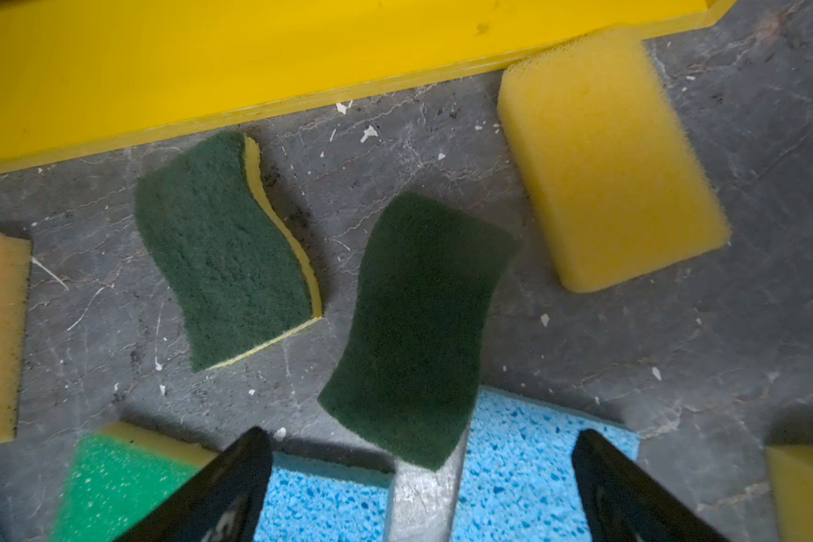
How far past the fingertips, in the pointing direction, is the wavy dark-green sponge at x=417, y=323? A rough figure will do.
6 centimetres

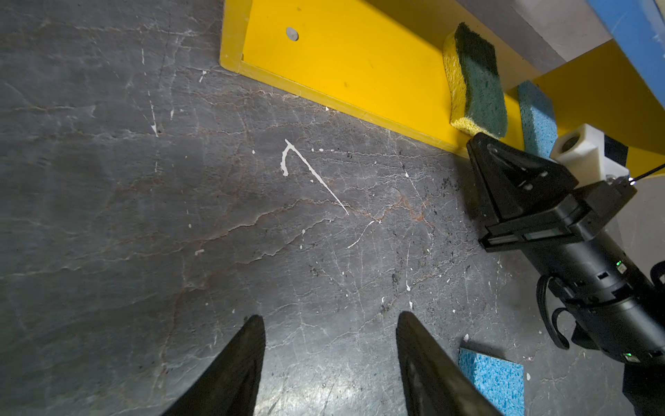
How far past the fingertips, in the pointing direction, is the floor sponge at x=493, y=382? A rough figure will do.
5 centimetres

